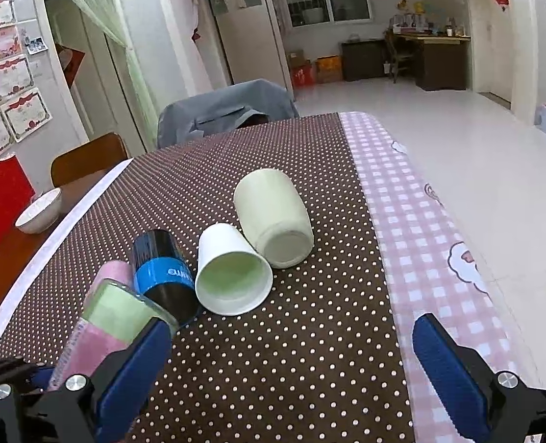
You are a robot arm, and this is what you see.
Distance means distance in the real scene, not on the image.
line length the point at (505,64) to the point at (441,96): 98 centimetres.
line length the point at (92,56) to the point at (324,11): 365 centimetres.
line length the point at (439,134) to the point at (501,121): 87 centimetres.
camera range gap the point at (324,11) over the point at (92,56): 207 centimetres.
